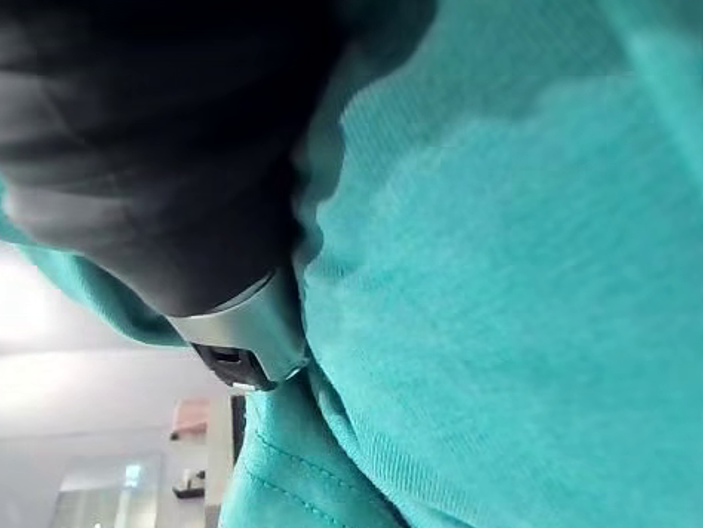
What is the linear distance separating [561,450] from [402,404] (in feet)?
0.073

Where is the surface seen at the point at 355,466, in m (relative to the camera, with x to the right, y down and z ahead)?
(0.001, 0.043, 0.096)

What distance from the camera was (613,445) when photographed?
55 mm

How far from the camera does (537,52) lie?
4.2 centimetres

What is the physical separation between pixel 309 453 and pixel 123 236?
68 mm

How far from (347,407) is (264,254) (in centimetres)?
3.2

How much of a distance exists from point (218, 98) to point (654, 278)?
51 mm

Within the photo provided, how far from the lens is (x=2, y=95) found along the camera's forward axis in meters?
0.047

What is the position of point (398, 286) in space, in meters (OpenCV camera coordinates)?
(0.009, 0.004, 0.089)

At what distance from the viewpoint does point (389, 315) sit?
64mm

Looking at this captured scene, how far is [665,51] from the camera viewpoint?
38 mm

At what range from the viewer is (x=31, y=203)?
5.7 centimetres

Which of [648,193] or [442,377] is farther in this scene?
[442,377]

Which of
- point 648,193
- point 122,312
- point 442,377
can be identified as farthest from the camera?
point 122,312

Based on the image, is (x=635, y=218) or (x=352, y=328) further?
(x=352, y=328)

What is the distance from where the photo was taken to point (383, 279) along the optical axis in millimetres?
61

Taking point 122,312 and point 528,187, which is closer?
point 528,187

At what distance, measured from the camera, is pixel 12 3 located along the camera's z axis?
1.57 inches

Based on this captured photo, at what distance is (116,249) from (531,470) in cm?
6.6

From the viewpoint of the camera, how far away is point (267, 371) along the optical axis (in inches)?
3.29

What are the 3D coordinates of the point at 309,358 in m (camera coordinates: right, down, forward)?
(-0.008, 0.019, 0.088)

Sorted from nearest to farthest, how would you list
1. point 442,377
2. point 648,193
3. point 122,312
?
1. point 648,193
2. point 442,377
3. point 122,312

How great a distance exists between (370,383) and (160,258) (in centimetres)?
3.8
